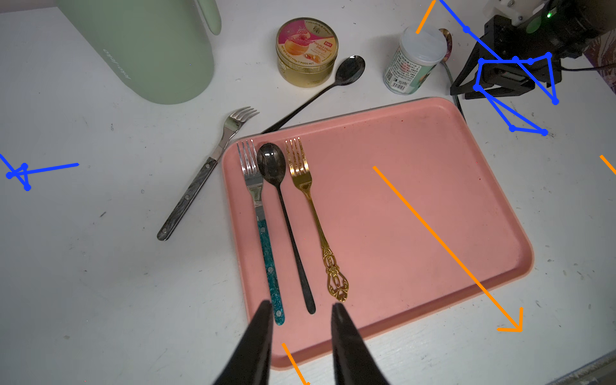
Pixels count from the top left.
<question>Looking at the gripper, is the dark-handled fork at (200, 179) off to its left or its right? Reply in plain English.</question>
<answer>Relative to the end effector, the dark-handled fork at (200, 179) falls on the left.</answer>
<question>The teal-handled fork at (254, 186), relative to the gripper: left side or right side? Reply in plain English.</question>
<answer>With the gripper as reference, the teal-handled fork at (254, 186) sits to the left.</answer>
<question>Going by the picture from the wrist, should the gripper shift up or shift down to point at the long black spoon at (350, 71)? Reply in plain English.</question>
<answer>From the wrist cam's viewpoint, getting the tool on the long black spoon at (350, 71) means going up.</answer>
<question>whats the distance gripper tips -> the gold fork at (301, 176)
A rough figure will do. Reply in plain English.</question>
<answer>The gold fork at (301, 176) sits 0.22 meters from the gripper's fingertips.</answer>
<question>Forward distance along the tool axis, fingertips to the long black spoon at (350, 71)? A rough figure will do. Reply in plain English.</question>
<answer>Only counting the approach direction, the long black spoon at (350, 71) is forward of the fingertip plane by 0.33 meters.</answer>
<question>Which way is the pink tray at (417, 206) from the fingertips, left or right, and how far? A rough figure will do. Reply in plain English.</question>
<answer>The TCP must translate sideways to align with the pink tray at (417, 206), by 0.16 meters to the right.</answer>
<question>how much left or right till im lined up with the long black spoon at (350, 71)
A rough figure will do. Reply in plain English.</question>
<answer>To line the gripper up with the long black spoon at (350, 71), it needs to move 0.08 meters to the right.</answer>
